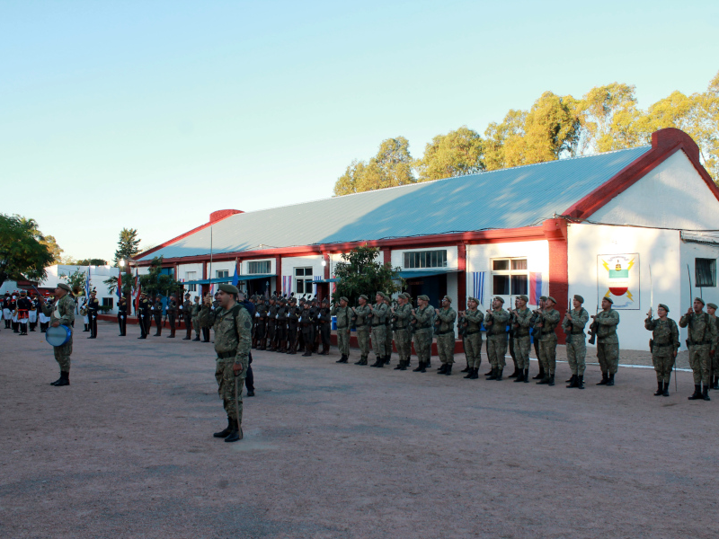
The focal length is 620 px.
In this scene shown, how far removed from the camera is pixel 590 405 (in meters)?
9.67

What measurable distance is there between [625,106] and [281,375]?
32.5 m

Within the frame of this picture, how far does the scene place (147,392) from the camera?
10.6m

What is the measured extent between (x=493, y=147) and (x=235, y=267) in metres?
21.5

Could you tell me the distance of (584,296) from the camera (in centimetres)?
1790

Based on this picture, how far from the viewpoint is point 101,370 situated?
13.5 m

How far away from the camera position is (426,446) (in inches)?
272

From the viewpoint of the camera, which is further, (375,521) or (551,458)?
(551,458)

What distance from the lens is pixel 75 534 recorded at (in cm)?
438

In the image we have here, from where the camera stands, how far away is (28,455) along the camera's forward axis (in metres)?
6.49

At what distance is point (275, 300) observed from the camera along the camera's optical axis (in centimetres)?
1856

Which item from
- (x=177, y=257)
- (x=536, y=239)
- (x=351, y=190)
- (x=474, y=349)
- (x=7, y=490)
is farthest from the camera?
(x=351, y=190)

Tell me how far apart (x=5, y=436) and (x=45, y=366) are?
7.29 meters

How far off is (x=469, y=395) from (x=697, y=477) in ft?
16.2

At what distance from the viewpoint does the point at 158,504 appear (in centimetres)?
499

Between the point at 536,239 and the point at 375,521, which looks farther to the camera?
the point at 536,239

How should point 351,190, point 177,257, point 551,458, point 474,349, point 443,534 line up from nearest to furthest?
point 443,534, point 551,458, point 474,349, point 177,257, point 351,190

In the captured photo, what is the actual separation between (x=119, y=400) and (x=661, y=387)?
9.11 m

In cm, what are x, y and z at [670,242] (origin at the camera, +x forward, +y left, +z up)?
(1659, -846, 72)

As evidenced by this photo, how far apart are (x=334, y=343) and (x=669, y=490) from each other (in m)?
14.8

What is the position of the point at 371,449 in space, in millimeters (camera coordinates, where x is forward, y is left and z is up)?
(6733, -134, -1970)

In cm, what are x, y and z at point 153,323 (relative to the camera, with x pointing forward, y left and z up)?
(3157, 1048, -276)

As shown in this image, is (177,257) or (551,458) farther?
(177,257)
